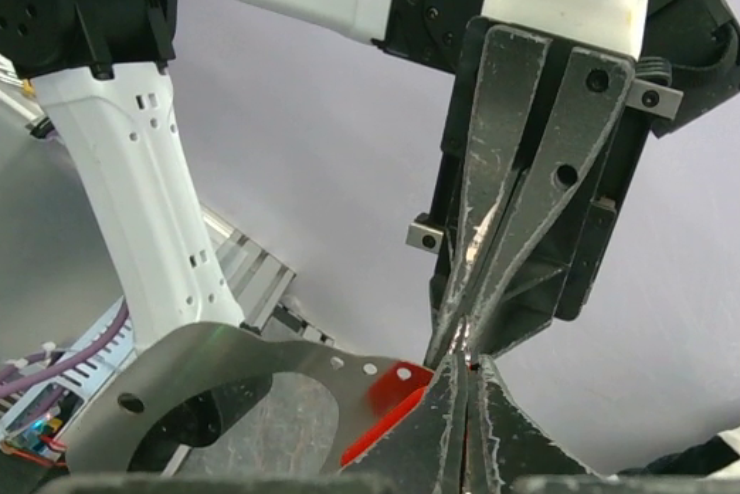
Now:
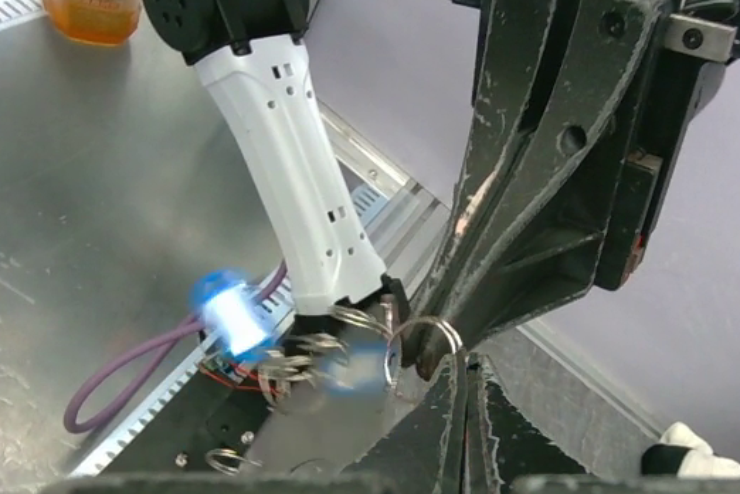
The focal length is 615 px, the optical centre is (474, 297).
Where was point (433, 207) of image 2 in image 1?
[261, 260]
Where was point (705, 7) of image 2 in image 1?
moved
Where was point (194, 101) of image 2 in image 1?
out of view
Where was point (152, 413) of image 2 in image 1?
out of view
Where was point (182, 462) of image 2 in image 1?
out of view
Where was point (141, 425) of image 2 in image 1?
out of view
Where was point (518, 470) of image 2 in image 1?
on the gripper
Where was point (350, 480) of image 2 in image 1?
on the gripper
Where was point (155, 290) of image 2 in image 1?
out of view
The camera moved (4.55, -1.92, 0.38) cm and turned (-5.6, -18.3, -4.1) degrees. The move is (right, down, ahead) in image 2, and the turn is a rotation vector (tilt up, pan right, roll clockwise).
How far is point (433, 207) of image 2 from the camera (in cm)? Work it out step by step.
In image 1: (261, 260)
Lens distortion: small
Without the rotation = (261, 260) rotated by (5.6, 18.3, 4.1) degrees = (469, 195)
Parallax in x = 469 − 433 = 36 px
Pixels from centre = 469 − 474 = -5 px
Depth = (focal length × move right − pixels from centre × move ahead) ÷ parallax = (615 × 4.55 − (-5) × 0.38) ÷ 36 = (2798.25 − (-1.9)) ÷ 36 = 2800.15 ÷ 36 = 77.8 cm
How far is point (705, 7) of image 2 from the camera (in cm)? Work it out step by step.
In image 1: it moved, so can't triangulate
Depth ≈ 19.9 cm
